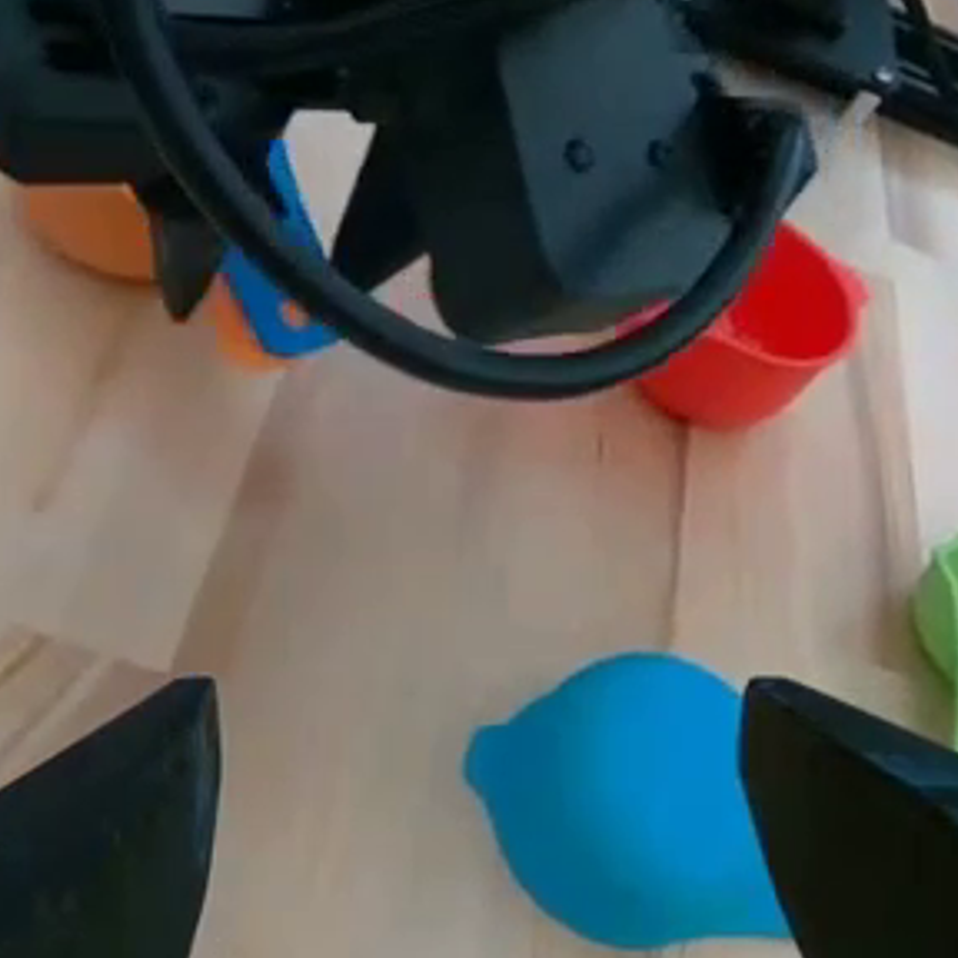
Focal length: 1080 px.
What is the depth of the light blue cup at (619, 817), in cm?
26.3
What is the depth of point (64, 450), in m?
0.306
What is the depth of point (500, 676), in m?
0.308
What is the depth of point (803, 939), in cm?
9.5
